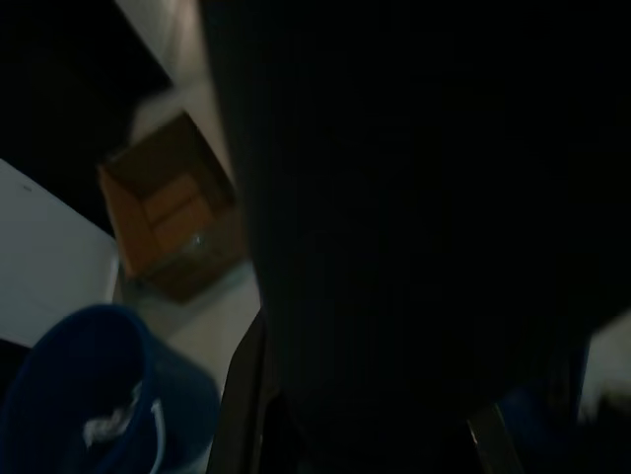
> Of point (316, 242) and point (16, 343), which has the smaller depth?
Point (316, 242)
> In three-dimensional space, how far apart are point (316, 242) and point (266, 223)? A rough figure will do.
0.01 m
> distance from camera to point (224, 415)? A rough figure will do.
0.07 m
